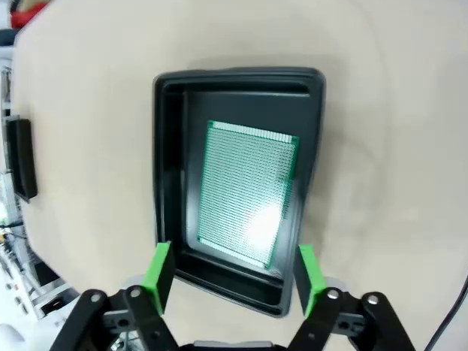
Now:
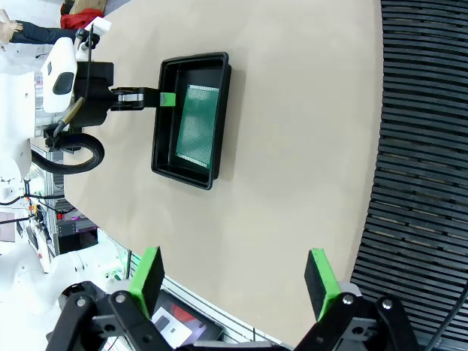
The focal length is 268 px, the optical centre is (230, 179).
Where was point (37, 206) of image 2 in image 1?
[4, 235]
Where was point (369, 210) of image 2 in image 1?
out of view
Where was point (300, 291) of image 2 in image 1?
out of view
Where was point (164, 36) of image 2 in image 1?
[149, 25]
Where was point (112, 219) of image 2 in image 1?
hidden
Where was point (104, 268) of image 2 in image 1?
hidden
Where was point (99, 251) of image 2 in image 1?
hidden
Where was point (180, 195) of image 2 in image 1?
[214, 297]
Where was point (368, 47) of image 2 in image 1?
out of view
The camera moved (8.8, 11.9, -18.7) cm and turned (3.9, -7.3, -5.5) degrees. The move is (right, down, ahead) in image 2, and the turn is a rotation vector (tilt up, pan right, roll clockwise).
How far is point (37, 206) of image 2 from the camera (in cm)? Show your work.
In image 1: (4, 235)
Lens distortion: too large to triangulate
Estimated depth ≈ 162.8 cm
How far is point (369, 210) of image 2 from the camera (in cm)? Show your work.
In image 1: out of view, so can't triangulate
Estimated depth ≈ 24.7 cm
